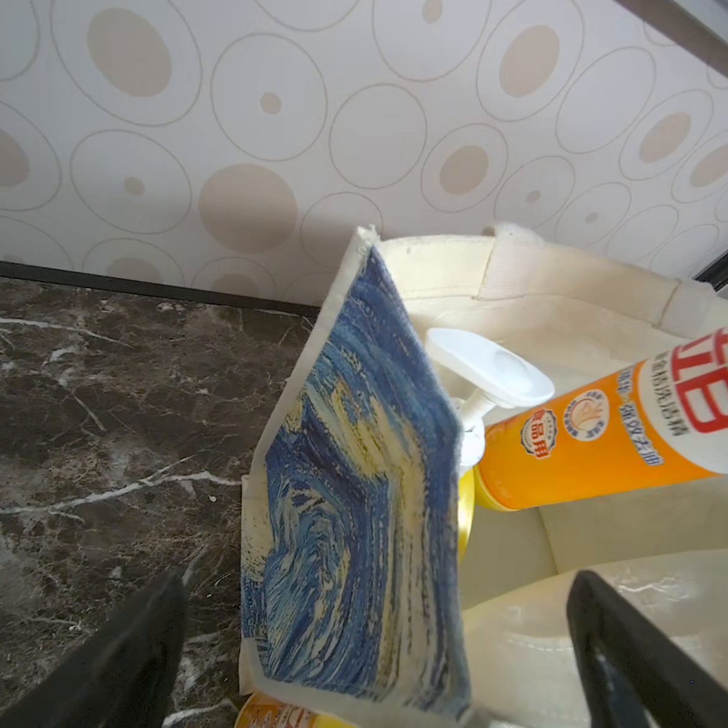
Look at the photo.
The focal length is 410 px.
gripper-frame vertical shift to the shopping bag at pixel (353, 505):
down 5.1 cm
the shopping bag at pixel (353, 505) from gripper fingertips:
9.3 cm
